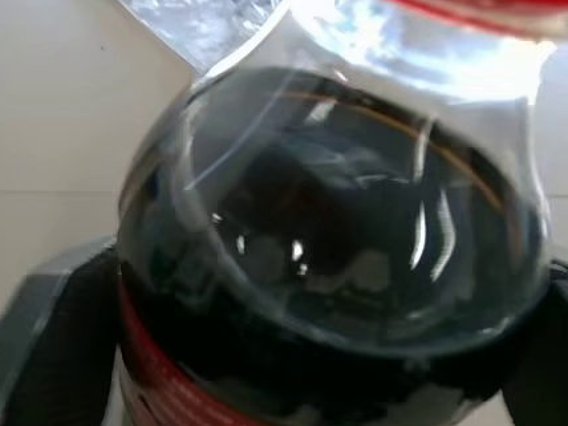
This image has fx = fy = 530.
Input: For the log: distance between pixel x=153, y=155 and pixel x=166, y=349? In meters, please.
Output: It comes to 0.026 m.
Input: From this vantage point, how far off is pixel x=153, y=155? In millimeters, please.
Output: Looks like 72 mm.
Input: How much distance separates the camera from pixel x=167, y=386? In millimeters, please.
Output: Roughly 67 mm from the viewpoint.
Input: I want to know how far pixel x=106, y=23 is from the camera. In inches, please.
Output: Approximately 11.1 in.
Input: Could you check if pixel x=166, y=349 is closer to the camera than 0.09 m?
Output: Yes.
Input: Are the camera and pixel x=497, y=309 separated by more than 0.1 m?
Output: No.
